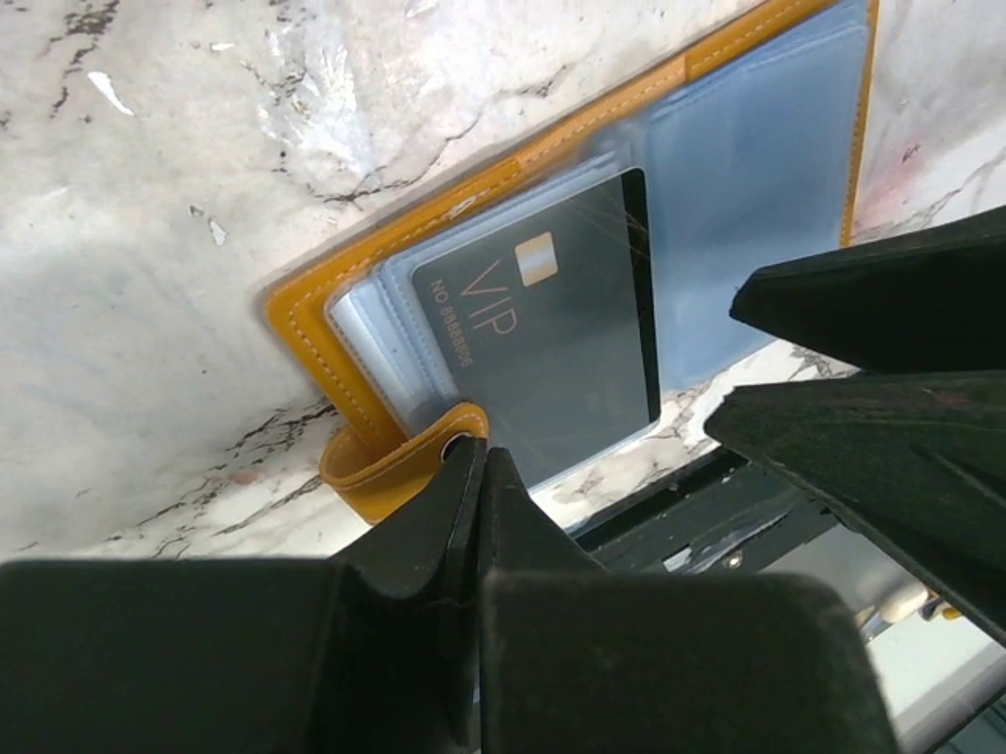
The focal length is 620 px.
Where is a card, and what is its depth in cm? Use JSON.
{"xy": [539, 310], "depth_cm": 14.0}
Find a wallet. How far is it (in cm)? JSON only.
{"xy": [739, 132], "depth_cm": 14.4}
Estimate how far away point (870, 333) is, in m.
0.14
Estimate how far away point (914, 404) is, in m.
0.10
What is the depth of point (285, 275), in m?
0.12
